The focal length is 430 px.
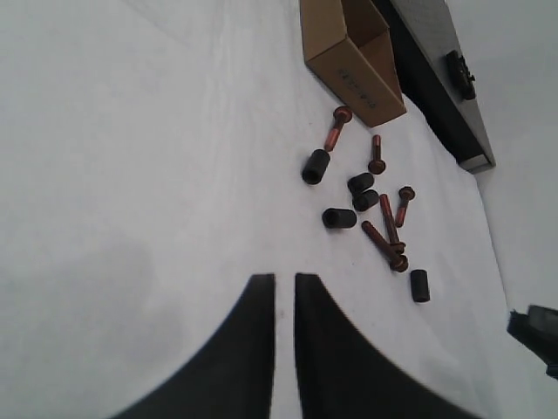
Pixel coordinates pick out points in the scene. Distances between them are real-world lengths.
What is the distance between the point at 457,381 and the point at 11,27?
560 millimetres

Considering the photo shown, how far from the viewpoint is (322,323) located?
0.088m

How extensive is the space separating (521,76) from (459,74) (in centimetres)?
33.6

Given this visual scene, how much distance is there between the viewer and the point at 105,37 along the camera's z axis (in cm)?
24.9

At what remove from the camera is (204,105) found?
0.302 metres

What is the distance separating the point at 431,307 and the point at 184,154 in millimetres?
398

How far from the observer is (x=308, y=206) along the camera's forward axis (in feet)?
1.227

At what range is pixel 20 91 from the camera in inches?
7.81

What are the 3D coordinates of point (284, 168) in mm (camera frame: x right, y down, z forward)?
(4, -19, 362)

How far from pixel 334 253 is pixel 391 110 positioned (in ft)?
0.778

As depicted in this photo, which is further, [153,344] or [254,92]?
[254,92]

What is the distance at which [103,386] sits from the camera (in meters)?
0.186

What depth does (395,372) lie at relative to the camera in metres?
0.072

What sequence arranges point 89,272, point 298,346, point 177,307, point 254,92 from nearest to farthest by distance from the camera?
point 298,346 < point 89,272 < point 177,307 < point 254,92

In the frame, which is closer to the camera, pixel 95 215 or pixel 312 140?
pixel 95 215

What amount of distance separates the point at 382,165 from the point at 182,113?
11.73 inches

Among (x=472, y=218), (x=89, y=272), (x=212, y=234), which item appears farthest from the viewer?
(x=472, y=218)

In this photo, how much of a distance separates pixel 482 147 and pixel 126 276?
3.064 ft

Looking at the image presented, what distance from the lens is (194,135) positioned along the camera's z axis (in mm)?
284

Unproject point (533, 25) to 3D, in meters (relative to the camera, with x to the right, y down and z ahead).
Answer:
(0.667, -0.434, 1.143)

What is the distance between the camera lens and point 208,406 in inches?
2.40

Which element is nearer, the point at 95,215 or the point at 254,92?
the point at 95,215

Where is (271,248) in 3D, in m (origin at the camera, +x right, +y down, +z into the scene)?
(-0.006, 0.041, 0.311)
